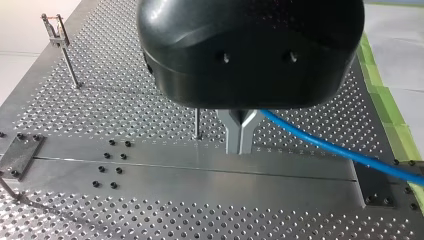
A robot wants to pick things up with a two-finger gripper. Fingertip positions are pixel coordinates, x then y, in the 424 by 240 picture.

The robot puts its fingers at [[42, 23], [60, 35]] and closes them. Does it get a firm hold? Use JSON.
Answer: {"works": true}

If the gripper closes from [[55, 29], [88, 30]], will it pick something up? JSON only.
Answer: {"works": false, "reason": "finger_hits_object"}

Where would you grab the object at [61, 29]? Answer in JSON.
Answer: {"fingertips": [[38, 28], [71, 29]]}

